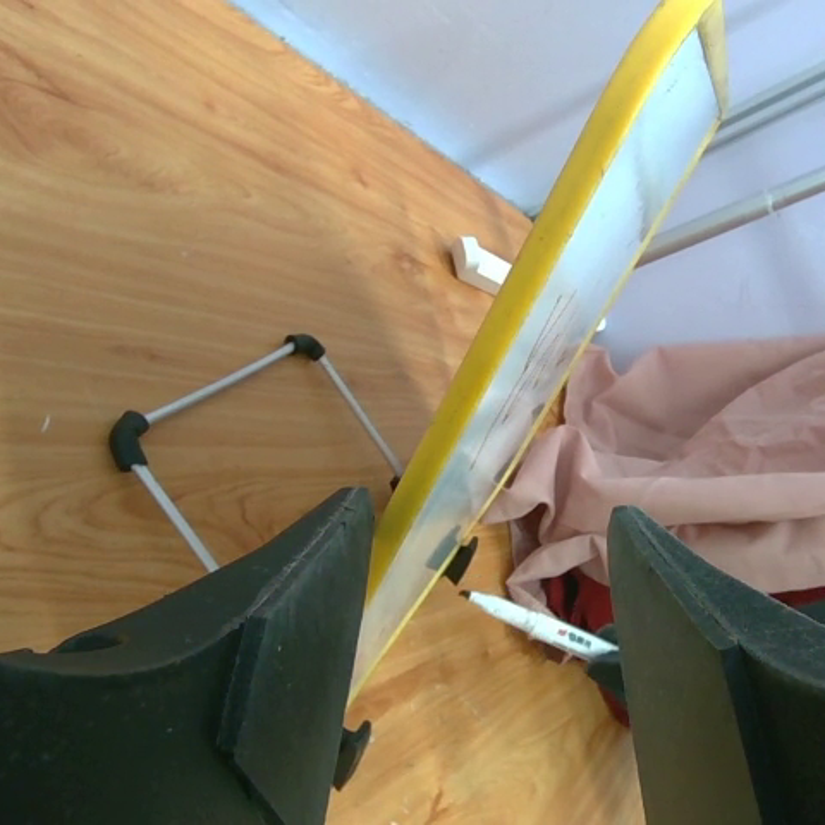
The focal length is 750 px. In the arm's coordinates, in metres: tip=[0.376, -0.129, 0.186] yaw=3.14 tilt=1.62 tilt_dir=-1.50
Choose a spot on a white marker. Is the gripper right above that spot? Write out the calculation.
White marker: at (540, 626)
Going straight down, the gripper lands at: (3, 706)
Gap right in the picture ≈ 0.140 m
Gap up in the picture ≈ 0.063 m
Picture right, in the arm's axes = (cos(yaw), sin(yaw)) = (cos(3.14), sin(3.14)) = (-1.000, 0.002)
Picture up, in the arm's axes = (-sin(yaw), cos(yaw)) = (-0.002, -1.000)
Move = gap right * picture right + gap up * picture up = 0.140 * (-1.000, 0.002) + 0.063 * (-0.002, -1.000) = (-0.140, -0.063) m
New position = tip + move = (0.376, -0.129) + (-0.140, -0.063) = (0.236, -0.192) m
Length of the move = sqrt((-0.140)^2 + (-0.063)^2) = 0.154 m
Lined up (within 0.02 m)? 0.154 >= 0.02, so no
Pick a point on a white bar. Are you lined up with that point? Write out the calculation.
White bar: at (141, 471)
Going straight down, the gripper lands at: (3, 706)
Gap right in the picture ≈ 0.006 m
Gap up in the picture ≈ 0.094 m
Picture right, in the arm's axes = (cos(yaw), sin(yaw)) = (cos(3.14), sin(3.14)) = (-1.000, 0.002)
Picture up, in the arm's axes = (-sin(yaw), cos(yaw)) = (-0.002, -1.000)
Move = gap right * picture right + gap up * picture up = 0.006 * (-1.000, 0.002) + 0.094 * (-0.002, -1.000) = (-0.006, -0.094) m
New position = tip + move = (0.376, -0.129) + (-0.006, -0.094) = (0.370, -0.223) m
Length of the move = sqrt((-0.006)^2 + (-0.094)^2) = 0.094 m
Lined up (within 0.02 m)? 0.094 >= 0.02, so no
